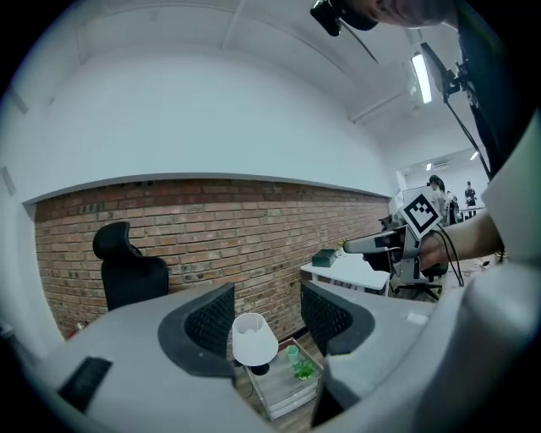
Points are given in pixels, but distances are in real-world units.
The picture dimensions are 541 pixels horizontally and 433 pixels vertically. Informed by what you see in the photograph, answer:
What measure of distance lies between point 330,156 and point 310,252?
3.284 feet

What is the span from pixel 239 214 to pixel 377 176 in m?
2.589

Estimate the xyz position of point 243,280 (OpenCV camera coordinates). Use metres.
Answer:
(-0.180, 0.420, 0.808)

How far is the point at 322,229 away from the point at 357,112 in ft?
7.733

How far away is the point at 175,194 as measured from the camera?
0.670 metres

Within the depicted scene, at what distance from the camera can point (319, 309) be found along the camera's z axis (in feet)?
0.270

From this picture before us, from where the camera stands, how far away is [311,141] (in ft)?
3.551

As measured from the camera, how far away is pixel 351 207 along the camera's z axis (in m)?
1.543

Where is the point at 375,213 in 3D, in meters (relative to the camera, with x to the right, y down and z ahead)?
(1.996, -0.089, 2.017)

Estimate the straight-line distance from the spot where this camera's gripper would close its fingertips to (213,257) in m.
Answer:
0.750

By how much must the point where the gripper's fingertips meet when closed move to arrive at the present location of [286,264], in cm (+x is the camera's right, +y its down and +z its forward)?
(12.9, 31.3, 87.1)

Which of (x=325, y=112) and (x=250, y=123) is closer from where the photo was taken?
(x=250, y=123)

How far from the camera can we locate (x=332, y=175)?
1.169 metres

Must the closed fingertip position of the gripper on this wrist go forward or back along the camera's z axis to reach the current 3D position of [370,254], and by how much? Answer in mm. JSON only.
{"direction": "forward", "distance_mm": 137}

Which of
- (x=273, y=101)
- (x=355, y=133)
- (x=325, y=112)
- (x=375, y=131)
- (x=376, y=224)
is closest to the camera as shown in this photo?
(x=273, y=101)

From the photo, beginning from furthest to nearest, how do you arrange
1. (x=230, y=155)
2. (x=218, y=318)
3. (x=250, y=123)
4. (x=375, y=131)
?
(x=375, y=131)
(x=250, y=123)
(x=230, y=155)
(x=218, y=318)

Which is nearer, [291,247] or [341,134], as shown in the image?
[291,247]

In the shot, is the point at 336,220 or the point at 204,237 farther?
the point at 336,220

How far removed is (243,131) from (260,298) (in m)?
1.183

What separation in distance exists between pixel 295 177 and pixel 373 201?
2038mm

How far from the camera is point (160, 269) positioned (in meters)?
0.454

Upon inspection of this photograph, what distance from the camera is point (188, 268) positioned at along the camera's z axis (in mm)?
663

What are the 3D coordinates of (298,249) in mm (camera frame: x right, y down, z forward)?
(245, 260, 1051)

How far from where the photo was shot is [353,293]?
3.00 inches

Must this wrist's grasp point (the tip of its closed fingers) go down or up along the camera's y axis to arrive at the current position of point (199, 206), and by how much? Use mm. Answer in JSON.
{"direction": "up", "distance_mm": 125}

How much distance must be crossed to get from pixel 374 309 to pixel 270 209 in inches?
36.40

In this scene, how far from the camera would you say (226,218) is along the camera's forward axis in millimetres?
808
